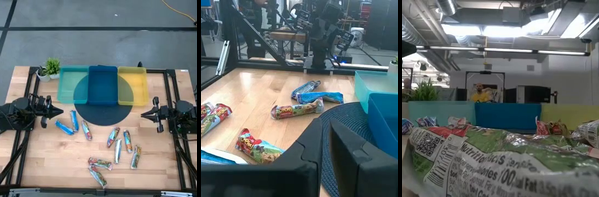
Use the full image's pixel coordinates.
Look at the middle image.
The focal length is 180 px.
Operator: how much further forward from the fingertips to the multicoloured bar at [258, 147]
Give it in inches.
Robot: 5.9 in.
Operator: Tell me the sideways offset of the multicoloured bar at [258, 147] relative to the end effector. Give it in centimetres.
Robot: 9.9 cm left.
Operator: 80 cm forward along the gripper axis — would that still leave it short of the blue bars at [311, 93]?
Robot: No.
